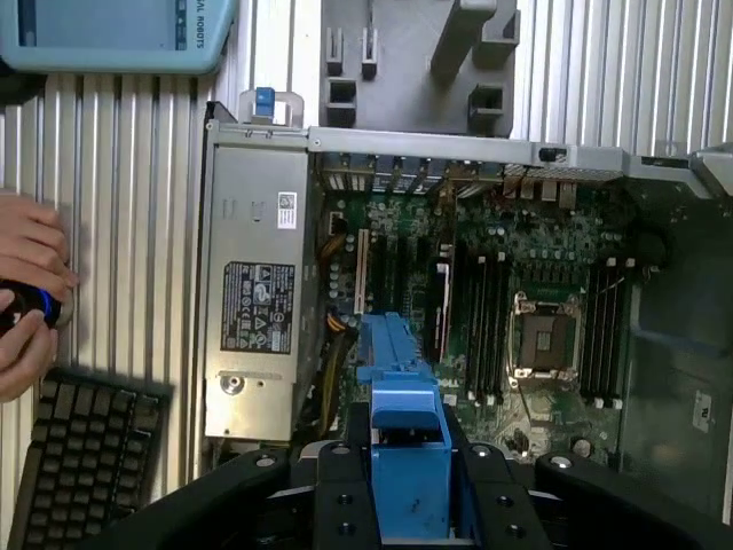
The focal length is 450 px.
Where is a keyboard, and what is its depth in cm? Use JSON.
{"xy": [95, 438], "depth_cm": 46.0}
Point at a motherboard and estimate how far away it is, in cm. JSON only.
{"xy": [507, 274], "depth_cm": 46.8}
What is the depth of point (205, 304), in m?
0.318
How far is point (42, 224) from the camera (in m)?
0.463
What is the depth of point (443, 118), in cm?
47.6
